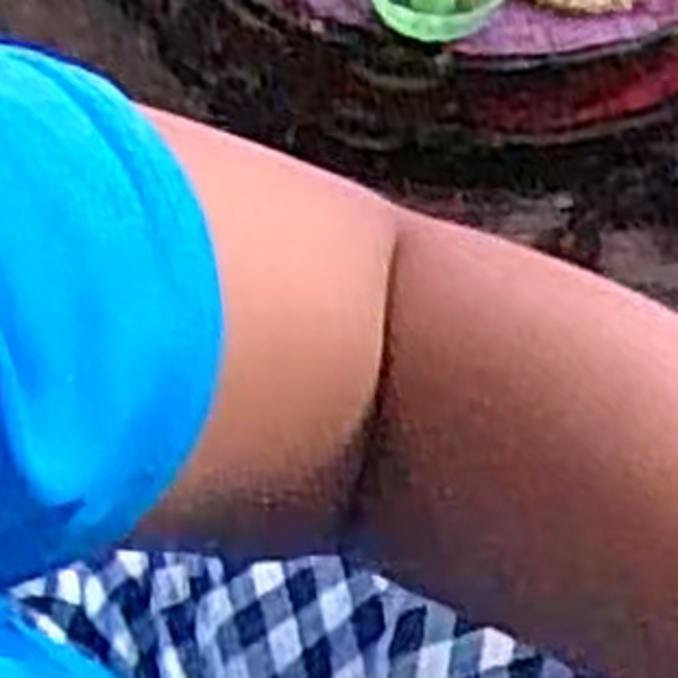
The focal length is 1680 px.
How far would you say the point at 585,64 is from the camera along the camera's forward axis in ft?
2.33

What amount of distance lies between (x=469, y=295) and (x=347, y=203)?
38mm

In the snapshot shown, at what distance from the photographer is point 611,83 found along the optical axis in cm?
72.1

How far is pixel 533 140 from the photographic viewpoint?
0.76m

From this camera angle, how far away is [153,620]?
52.0cm

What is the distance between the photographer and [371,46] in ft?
2.38

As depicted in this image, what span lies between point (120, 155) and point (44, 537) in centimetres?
7.1

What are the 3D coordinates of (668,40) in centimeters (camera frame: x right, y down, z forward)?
(14.4, -13.1, 72.3)

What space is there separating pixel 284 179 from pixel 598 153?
425 millimetres

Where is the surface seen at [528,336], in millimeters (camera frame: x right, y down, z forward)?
(38, 0, 340)

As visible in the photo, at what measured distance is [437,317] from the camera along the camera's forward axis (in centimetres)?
35.1

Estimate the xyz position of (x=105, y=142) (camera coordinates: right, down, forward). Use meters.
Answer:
(-0.042, -0.035, 0.305)

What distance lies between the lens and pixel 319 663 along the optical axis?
1.607 ft

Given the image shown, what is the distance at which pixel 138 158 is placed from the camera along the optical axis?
0.31 metres

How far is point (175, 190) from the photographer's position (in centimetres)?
31.4
